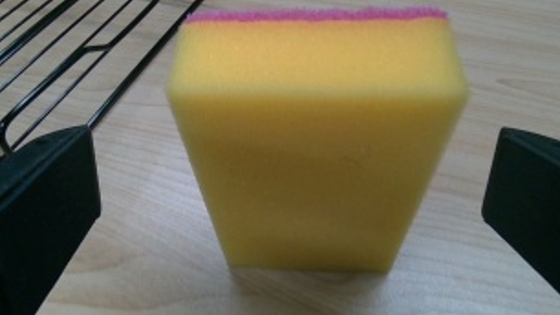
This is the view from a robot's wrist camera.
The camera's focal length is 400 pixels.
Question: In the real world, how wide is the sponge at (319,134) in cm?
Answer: The sponge at (319,134): about 6.7 centimetres.

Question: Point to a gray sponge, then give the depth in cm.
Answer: I can't answer that: there isn't a gray sponge in the photo.

